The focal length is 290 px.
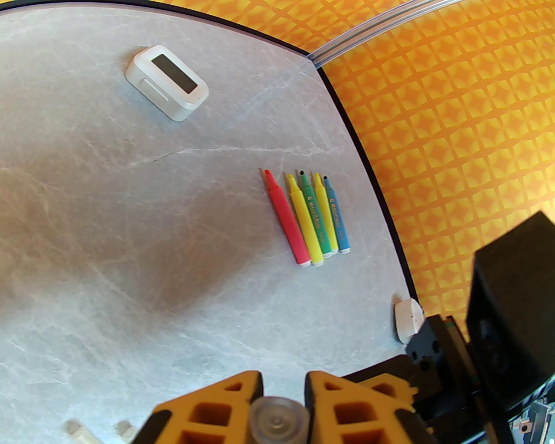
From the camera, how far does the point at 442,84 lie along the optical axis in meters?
0.524

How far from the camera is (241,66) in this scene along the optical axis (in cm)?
37.9

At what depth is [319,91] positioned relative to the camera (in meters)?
0.568

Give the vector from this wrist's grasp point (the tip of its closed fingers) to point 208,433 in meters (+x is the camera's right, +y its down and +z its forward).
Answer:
(-0.011, 0.002, -0.037)

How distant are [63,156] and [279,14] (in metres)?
0.486

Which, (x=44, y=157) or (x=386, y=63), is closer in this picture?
(x=44, y=157)

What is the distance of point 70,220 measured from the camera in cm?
16.8

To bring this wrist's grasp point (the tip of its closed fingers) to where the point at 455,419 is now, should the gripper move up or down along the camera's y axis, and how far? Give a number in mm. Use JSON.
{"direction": "down", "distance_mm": 32}

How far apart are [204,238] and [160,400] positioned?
0.147 meters

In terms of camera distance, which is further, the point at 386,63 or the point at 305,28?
the point at 386,63

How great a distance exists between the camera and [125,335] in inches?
7.01

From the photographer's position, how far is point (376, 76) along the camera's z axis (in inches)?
23.89

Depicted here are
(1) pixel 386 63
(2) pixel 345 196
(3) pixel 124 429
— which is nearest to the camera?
(3) pixel 124 429

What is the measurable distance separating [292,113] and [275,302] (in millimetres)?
304

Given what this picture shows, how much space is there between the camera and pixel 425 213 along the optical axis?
2.125 feet

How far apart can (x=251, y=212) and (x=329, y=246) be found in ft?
0.421

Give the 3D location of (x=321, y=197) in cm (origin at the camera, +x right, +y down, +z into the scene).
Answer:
(6.3, -5.1, 40.8)

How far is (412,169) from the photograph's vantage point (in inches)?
25.01

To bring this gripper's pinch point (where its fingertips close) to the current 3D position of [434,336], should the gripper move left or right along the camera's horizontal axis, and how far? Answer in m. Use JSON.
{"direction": "right", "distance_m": 0.082}

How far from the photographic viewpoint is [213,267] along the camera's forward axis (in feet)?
0.842

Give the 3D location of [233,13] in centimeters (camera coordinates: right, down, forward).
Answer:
(-7.7, -39.0, 39.5)

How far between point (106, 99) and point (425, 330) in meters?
0.300

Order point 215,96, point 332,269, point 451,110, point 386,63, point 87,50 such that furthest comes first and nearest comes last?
point 386,63 → point 451,110 → point 332,269 → point 215,96 → point 87,50

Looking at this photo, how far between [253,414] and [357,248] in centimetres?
44.1

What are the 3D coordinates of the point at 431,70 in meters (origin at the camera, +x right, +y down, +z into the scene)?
(0.364, -0.384, 0.524)

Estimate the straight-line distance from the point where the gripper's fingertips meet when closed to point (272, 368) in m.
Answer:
0.201

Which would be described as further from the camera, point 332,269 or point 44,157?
point 332,269
